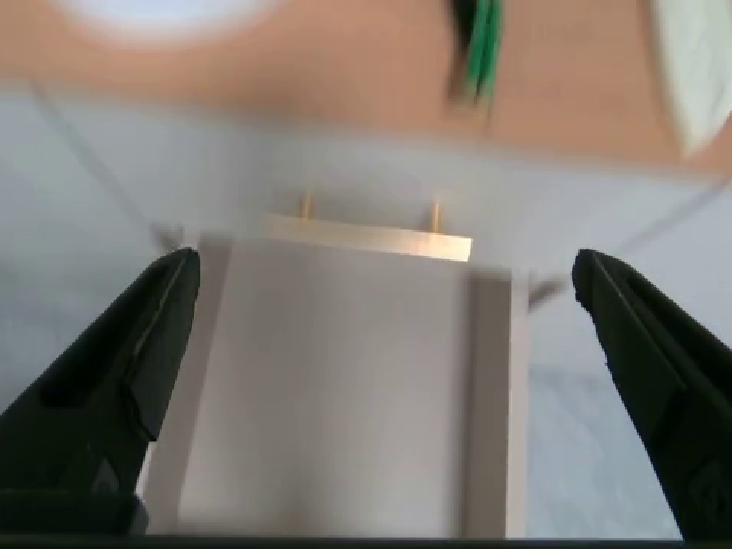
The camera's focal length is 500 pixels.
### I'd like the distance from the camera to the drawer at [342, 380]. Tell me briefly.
Somewhere near 0.611 m.

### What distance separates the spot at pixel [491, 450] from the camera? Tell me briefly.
About 0.521 m from the camera.

